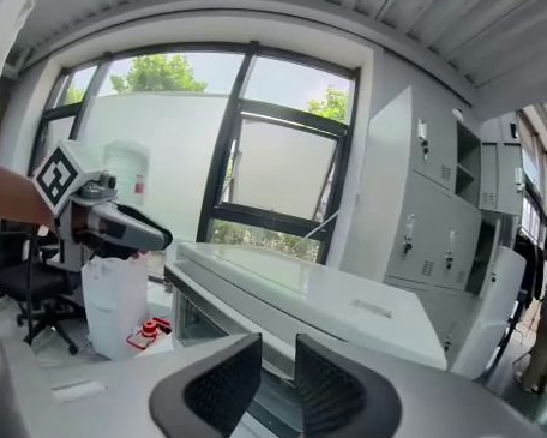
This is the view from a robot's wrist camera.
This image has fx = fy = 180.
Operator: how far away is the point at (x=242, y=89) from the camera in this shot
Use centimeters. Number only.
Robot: 128.7
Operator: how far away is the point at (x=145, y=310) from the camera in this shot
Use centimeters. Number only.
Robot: 95.9
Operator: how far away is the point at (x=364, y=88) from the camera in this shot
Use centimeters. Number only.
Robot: 119.2
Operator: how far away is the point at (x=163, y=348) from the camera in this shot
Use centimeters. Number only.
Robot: 31.9
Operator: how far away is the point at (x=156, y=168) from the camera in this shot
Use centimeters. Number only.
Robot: 131.1
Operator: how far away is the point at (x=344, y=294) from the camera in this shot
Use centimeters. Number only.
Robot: 21.3
